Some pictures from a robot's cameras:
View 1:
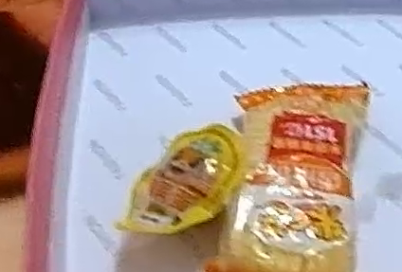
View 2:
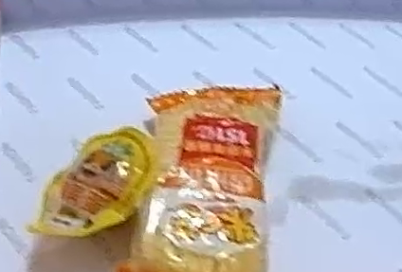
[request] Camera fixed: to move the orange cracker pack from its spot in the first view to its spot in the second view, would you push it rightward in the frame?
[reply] no
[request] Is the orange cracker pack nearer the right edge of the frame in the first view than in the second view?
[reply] yes
